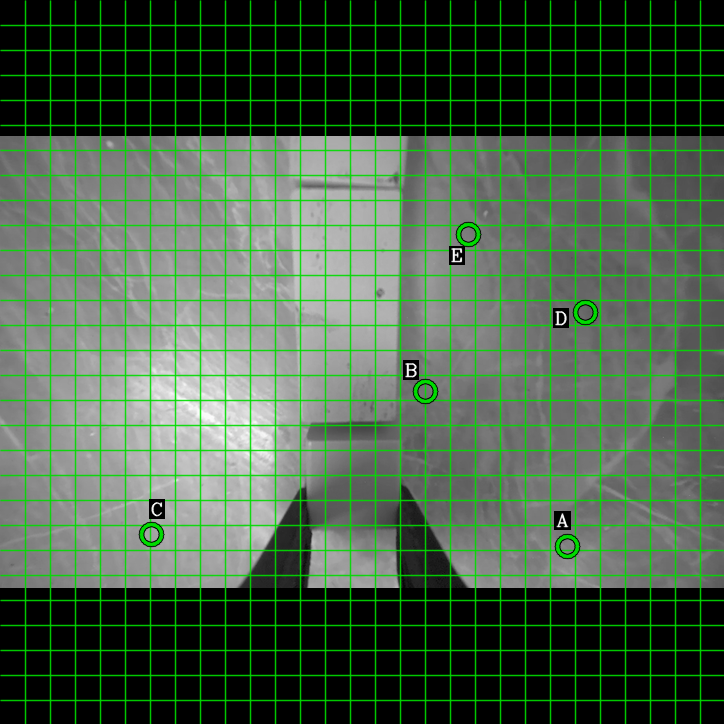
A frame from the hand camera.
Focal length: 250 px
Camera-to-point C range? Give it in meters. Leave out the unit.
0.099
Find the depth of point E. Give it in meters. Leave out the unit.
0.083
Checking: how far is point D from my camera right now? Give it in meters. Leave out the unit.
0.089
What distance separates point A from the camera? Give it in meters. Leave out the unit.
0.106
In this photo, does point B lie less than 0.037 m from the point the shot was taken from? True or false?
false
